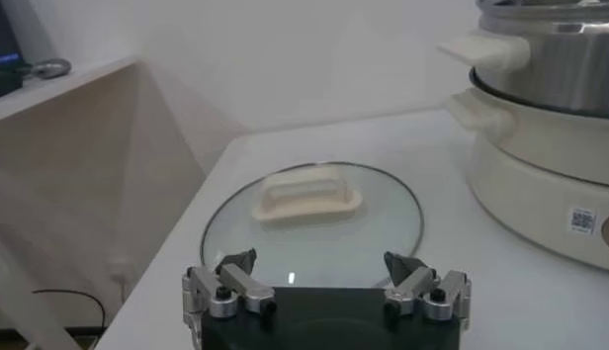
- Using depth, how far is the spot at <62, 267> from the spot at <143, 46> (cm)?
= 81.4
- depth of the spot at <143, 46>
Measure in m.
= 0.663
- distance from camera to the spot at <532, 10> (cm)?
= 23.3
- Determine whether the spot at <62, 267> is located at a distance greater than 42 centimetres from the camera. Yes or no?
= Yes
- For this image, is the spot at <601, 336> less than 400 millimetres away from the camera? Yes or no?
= Yes
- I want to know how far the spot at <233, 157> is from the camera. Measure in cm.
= 63.6
